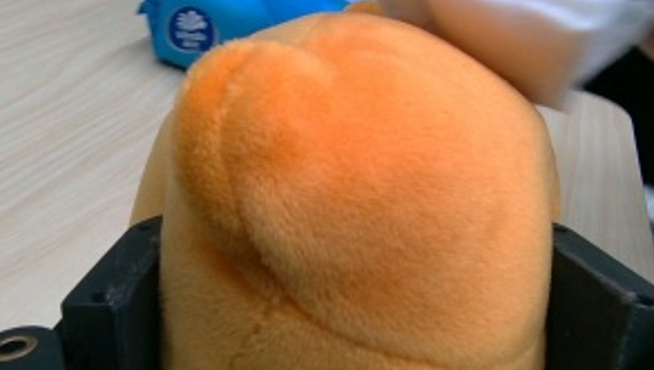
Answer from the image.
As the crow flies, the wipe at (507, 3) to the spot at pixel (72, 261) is 7.1 inches.
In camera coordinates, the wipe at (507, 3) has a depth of 3.6 inches.
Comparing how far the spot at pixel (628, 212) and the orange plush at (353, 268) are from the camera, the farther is the spot at pixel (628, 212).
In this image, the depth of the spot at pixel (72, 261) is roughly 7.4 inches.
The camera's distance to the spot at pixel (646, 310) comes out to 2.7 inches.
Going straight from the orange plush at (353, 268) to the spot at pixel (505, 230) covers 0.9 inches.
